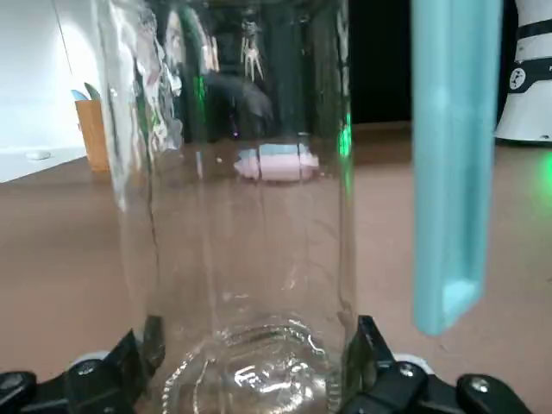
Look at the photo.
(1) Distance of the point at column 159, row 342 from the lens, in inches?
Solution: I'd estimate 5.5 inches.
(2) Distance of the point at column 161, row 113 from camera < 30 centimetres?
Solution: yep
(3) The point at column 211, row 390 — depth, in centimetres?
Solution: About 10.6 centimetres.
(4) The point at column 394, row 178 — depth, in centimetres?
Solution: Approximately 45.8 centimetres.
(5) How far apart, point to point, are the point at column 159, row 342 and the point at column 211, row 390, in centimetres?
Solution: Looks like 4.4 centimetres.
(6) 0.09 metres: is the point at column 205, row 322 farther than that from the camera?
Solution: yep
